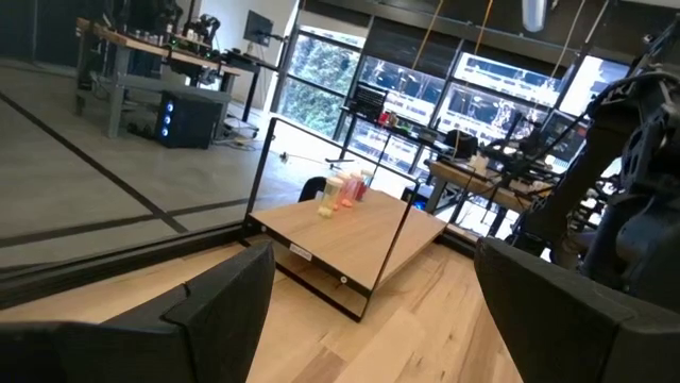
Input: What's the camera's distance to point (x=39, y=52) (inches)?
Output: The camera is 127.1 inches from point (x=39, y=52).
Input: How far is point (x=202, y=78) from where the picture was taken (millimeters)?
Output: Looks like 3137 millimeters.
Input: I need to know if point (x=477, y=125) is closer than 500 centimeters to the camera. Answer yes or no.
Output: Yes.
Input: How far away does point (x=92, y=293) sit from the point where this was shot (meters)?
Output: Its depth is about 0.316 meters.
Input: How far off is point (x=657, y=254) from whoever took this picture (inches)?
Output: Point (x=657, y=254) sits about 7.9 inches away.
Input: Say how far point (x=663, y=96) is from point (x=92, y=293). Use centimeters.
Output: roughly 58.1 centimeters
